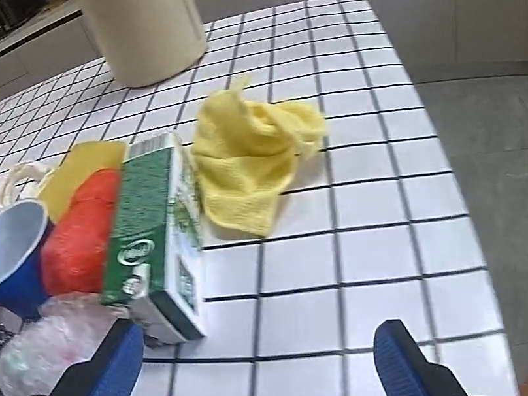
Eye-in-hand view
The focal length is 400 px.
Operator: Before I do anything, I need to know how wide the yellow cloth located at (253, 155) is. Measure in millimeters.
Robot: 76 millimeters
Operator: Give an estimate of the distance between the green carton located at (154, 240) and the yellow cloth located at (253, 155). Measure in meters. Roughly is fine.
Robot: 0.10 meters
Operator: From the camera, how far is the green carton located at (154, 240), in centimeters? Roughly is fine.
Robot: 20 centimeters
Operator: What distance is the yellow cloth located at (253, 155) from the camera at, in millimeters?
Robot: 266 millimeters
